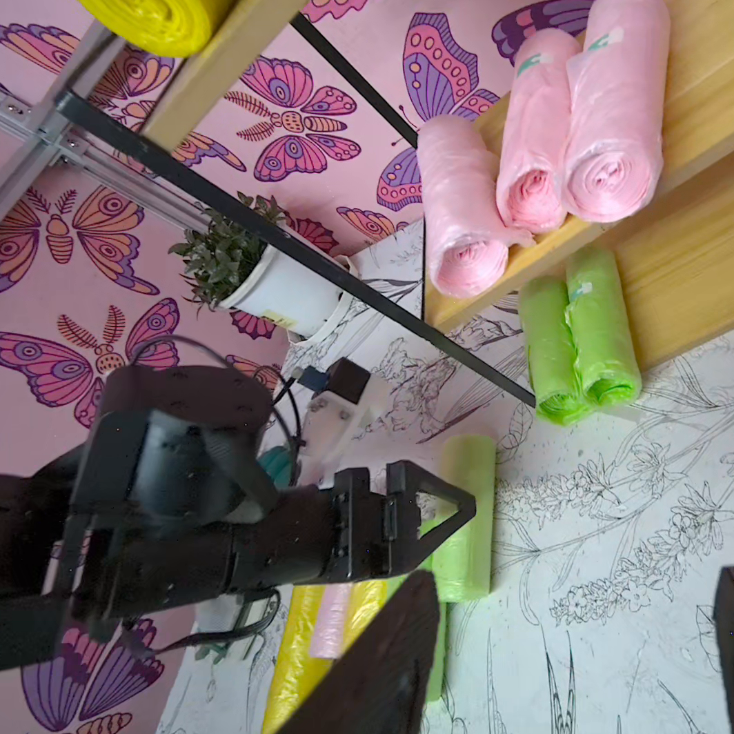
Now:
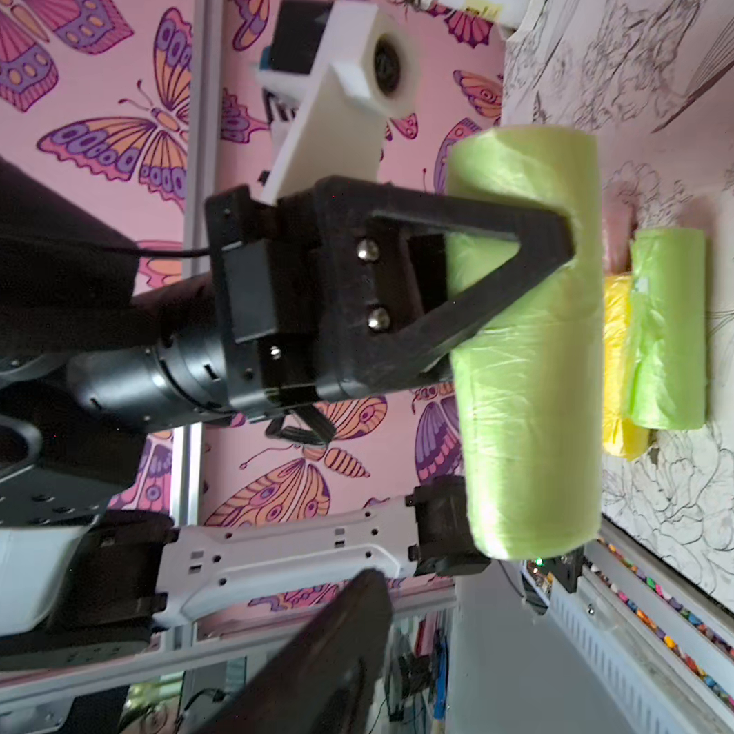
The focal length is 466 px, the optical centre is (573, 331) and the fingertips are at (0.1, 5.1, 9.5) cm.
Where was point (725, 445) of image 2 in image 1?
[457, 714]
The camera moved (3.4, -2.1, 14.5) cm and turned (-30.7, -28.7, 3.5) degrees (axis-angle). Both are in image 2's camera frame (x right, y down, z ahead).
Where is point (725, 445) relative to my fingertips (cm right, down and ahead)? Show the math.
In image 1: (457, 714)
Lens distortion: small, but non-square pixels can throw off triangulation
Depth by eye ≈ 32.4 cm
Right of the camera ≈ 10.6 cm
Down from the camera ≈ 7.4 cm
Offset = (right, down, depth) - fingertips = (10.6, 7.4, 32.4) - (0.1, 5.1, 9.5) = (10.5, 2.3, 22.9) cm
Between the fingers? no
